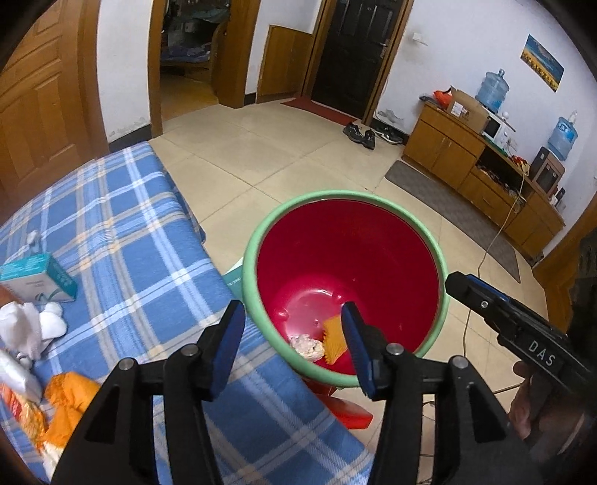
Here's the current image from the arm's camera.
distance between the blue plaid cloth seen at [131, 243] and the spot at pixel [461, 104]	202.2 cm
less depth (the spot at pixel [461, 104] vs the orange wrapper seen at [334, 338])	The orange wrapper seen at [334, 338]
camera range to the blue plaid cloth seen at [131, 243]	17.5 cm
